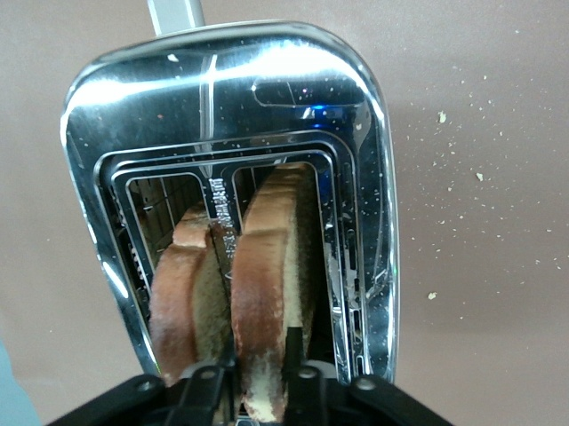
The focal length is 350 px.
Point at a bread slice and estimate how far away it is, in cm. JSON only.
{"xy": [190, 326], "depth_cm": 13.6}
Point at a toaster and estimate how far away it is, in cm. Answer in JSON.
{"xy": [180, 120], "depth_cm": 14.1}
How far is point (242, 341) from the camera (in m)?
0.128
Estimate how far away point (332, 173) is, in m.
0.144
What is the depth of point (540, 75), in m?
0.277
